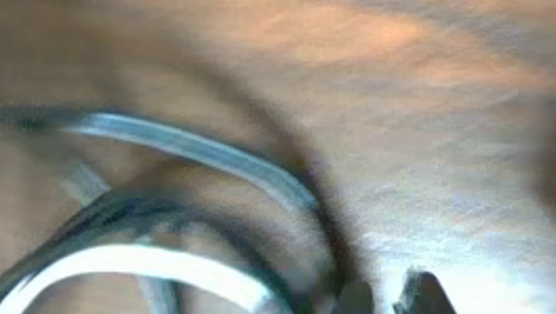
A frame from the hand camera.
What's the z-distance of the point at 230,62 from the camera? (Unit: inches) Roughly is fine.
Depth: 7in.
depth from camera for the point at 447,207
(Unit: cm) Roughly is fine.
It's 14cm away.
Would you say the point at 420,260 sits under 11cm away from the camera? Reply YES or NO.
NO.
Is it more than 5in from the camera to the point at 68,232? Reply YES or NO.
YES.
